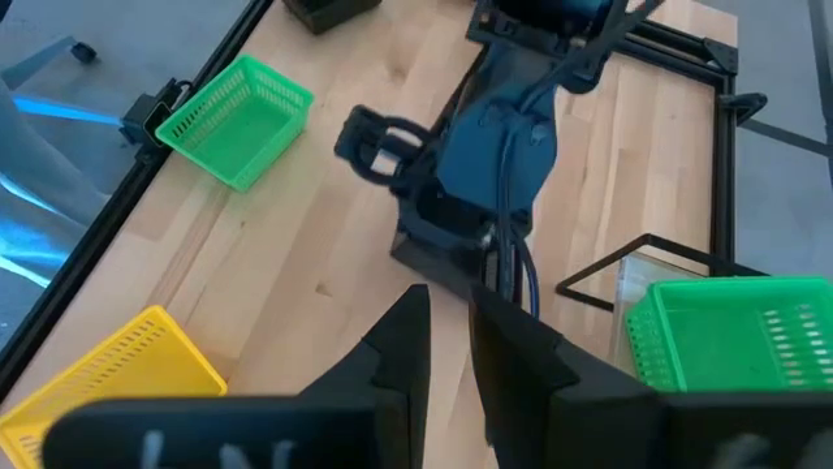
Prompt: Tell me the horizontal and vertical moves to align the end effector with the yellow basket seen at (146,364).
Response: Left 286 mm and down 221 mm

Prompt: From where this photo was taken, how far away is the yellow basket seen at (146,364)?
Response: 431 mm

